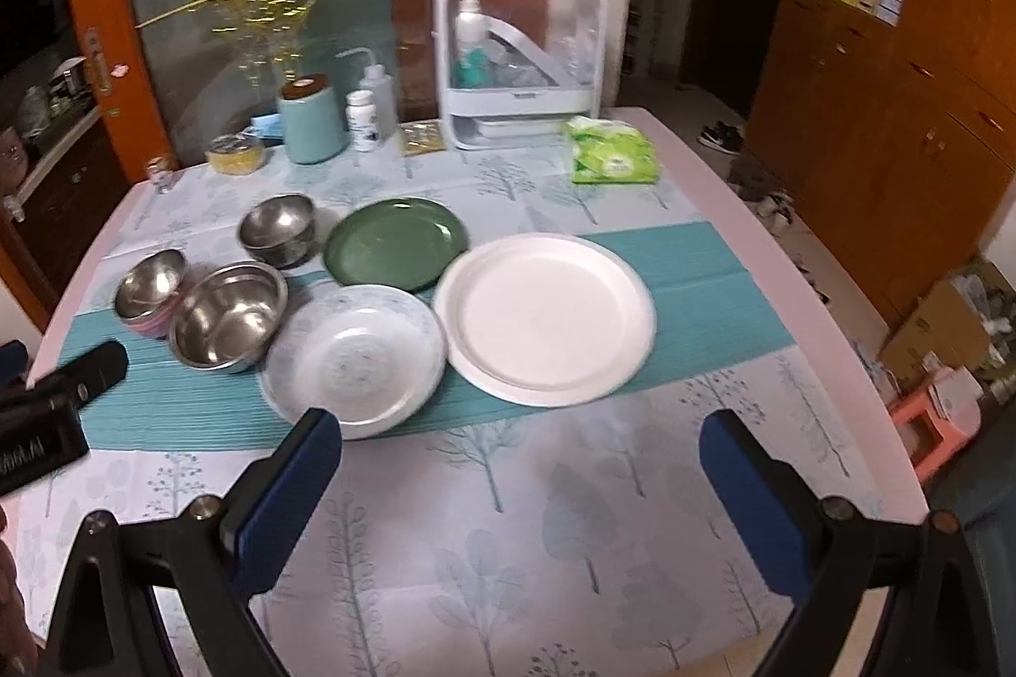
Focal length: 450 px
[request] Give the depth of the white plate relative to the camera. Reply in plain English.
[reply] The camera is 0.467 meters from the white plate.
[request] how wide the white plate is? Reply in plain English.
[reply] Probably around 0.221 meters.
